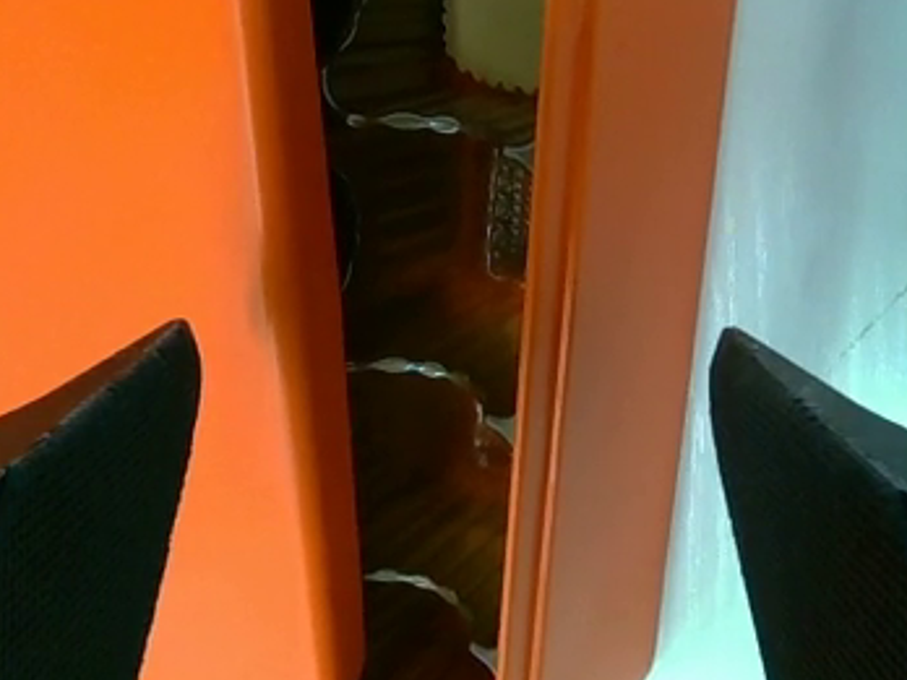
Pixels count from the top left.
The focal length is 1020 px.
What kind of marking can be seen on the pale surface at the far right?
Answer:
There is a thin, dark diagonal line on it.
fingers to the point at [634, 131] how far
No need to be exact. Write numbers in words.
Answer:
Four centimetres.
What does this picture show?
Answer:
It's a close view between two dark gripper fingers of a gap between orange surfaces, with a dark interior holding pale, wavy-edged shapes and a pale surface to the right.
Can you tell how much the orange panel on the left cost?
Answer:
No, I can't tell its price from the photo.
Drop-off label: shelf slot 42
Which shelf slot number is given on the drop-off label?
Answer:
Slot 42.
